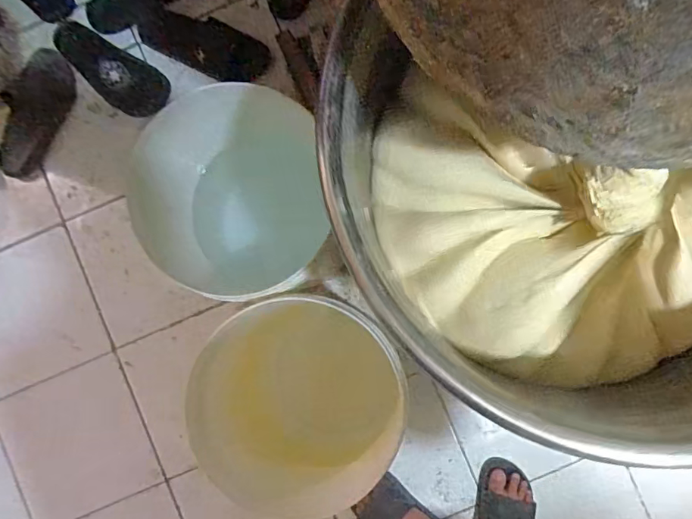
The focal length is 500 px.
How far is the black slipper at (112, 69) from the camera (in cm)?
97.6
